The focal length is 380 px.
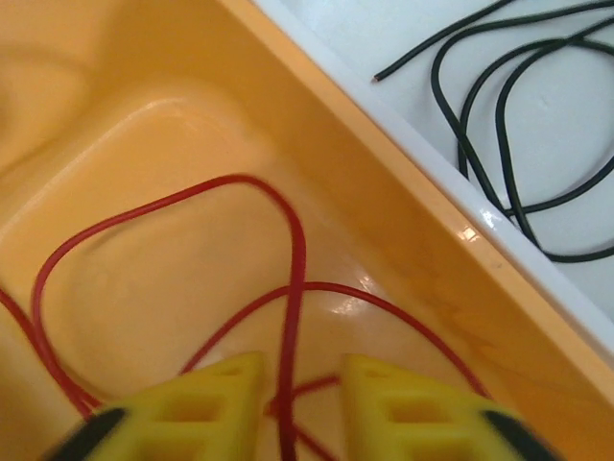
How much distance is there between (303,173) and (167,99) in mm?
65

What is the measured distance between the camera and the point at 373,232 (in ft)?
0.441

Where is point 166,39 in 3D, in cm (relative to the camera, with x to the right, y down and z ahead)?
(-4.6, -6.6, 12.7)

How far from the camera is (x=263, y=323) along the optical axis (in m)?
0.149

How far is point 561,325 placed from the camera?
0.086m

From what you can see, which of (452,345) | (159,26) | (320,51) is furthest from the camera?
(452,345)

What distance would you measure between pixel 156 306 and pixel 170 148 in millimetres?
65

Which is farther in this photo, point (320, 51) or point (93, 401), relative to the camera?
point (93, 401)

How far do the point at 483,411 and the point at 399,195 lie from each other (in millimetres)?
52

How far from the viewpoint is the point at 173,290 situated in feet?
0.498

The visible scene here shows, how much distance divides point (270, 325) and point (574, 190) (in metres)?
0.132

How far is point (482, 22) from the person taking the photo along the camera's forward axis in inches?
6.28

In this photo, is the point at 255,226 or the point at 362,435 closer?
the point at 362,435

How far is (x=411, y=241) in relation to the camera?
0.112 meters

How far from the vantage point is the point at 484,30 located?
0.159 metres

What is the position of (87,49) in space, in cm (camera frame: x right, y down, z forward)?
(-7.2, -6.2, 12.6)

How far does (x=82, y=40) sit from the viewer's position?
0.123m
